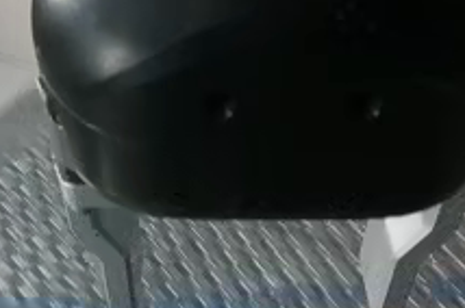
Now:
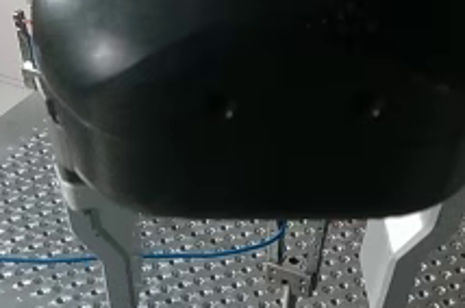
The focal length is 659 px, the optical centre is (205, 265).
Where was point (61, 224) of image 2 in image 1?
hidden
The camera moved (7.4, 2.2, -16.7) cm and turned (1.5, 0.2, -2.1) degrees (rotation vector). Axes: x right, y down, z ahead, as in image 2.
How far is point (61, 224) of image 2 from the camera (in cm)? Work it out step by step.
Match in image 1: hidden, so can't triangulate
Depth by eye ≈ 61.1 cm
